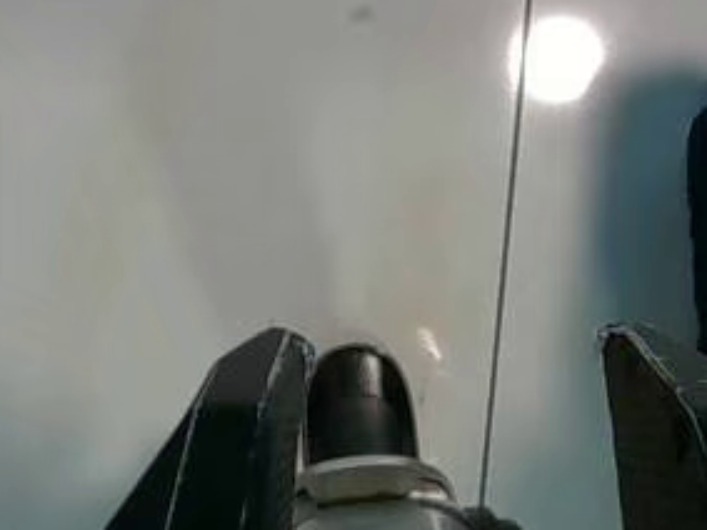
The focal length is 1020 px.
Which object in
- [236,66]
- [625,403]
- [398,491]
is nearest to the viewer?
[625,403]

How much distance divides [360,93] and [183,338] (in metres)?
0.190

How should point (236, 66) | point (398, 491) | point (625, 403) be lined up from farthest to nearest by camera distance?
point (236, 66) > point (398, 491) > point (625, 403)

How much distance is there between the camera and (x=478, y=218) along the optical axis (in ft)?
2.046

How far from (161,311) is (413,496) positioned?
378mm

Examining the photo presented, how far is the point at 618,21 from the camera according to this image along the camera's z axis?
620 mm

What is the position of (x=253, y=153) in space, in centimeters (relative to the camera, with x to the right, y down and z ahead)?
(-6.2, -6.9, 61.4)

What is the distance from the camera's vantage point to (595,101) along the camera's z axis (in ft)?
2.044

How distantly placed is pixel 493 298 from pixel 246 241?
0.527 feet

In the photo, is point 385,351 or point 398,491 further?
point 385,351

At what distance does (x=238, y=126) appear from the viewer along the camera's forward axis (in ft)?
2.009

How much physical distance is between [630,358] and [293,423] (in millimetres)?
34

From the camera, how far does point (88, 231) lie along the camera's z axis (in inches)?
24.52

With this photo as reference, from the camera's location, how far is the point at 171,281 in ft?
2.076

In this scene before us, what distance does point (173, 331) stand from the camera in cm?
63.7

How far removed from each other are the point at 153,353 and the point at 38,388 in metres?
0.075

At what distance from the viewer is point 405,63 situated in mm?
615

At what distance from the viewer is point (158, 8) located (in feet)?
1.987

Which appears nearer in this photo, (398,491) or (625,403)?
(625,403)

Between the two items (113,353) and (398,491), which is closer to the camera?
(398,491)

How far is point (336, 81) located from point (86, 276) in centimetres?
19.8

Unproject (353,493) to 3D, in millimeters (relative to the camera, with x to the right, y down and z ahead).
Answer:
(0, 65, 287)

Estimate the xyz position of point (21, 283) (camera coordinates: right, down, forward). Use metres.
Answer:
(-0.208, 0.011, 0.628)
